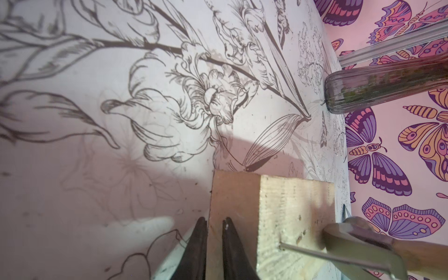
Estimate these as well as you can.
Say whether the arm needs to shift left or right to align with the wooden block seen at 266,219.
right
